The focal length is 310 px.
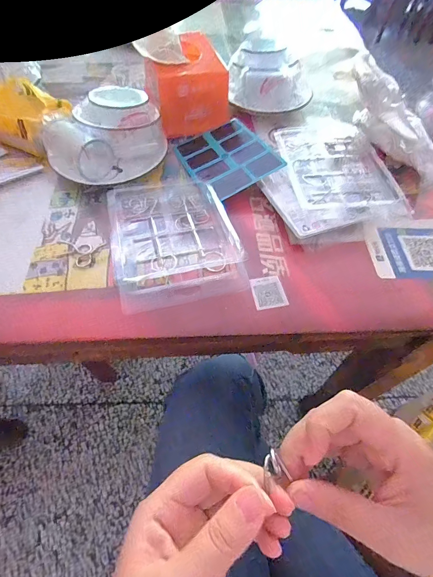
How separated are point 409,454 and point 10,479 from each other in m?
1.046

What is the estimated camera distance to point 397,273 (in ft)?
1.180

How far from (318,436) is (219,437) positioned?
859 millimetres

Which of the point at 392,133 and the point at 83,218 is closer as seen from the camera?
the point at 83,218

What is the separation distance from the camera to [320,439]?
17.7 cm

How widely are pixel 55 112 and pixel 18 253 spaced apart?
22.3 cm

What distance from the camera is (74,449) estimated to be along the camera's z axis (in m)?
0.897

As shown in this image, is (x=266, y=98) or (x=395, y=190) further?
(x=266, y=98)

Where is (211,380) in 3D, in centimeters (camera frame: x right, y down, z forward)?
(-1.7, 30.0, 101.8)

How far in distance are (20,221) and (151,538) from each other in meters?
0.365

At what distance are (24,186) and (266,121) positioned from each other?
37.7 cm

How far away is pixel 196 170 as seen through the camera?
1.454ft

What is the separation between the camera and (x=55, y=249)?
0.357 m

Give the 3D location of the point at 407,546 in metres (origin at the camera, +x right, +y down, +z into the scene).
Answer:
(0.104, 0.141, 0.170)

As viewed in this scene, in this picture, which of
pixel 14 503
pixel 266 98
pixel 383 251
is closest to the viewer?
pixel 383 251

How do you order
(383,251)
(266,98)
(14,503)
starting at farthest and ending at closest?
(14,503), (266,98), (383,251)

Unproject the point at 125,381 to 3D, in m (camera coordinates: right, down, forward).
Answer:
(-0.290, 0.296, 0.997)

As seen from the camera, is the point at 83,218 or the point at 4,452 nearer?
the point at 83,218

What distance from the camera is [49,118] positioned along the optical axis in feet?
1.376

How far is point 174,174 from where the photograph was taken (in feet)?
1.446

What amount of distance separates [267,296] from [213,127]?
0.306 m

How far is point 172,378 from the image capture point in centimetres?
100.6

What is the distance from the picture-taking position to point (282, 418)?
3.162ft
